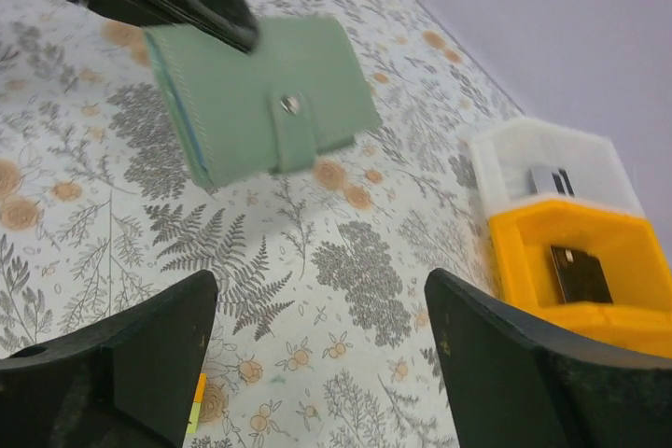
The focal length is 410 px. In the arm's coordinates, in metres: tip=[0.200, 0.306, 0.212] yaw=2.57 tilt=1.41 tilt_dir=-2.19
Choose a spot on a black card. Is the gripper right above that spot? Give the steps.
Black card: at (578, 266)
Where the gripper would land: (252, 379)
Offset right in the picture: about 0.369 m
Offset up in the picture: about 0.141 m
Picture right, in the arm's axes = (cos(yaw), sin(yaw)) = (cos(2.57), sin(2.57)) = (-0.841, 0.541)
Picture up, in the arm's axes = (-sin(yaw), cos(yaw)) = (-0.541, -0.841)
Move = offset right * picture right + offset up * picture up = 0.369 * (-0.841, 0.541) + 0.141 * (-0.541, -0.841) = (-0.387, 0.081) m
Target = tip + move = (0.200, 0.306) + (-0.387, 0.081) = (-0.187, 0.387) m
Length of the move = sqrt((-0.387)^2 + 0.081^2) = 0.395 m
Lined up (within 0.02 m)? 0.395 >= 0.02, so no
